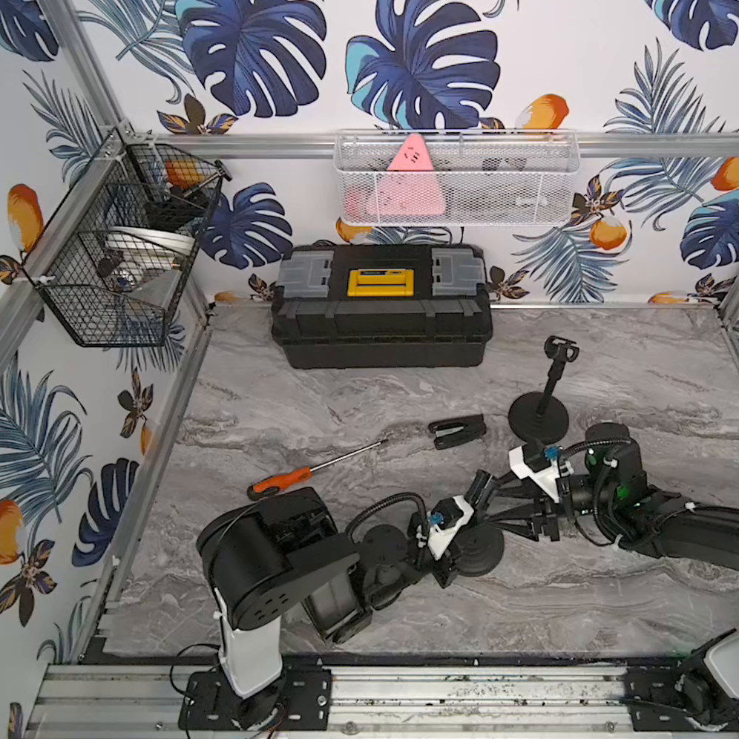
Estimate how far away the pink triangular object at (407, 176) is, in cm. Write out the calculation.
True size ≈ 12.2 cm
Edge pixels: (407, 137), (407, 214)
Size in pixels = 214 - 137 = 77 px
Focal length ≈ 550 px
Distance from the camera = focal length × true size / size in pixels = 550 × 12.2 / 77 = 87.1 cm
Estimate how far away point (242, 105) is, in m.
0.91
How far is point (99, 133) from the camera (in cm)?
90.7
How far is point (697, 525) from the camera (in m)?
0.59
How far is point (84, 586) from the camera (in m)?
0.87
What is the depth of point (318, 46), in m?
0.83
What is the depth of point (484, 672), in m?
0.79
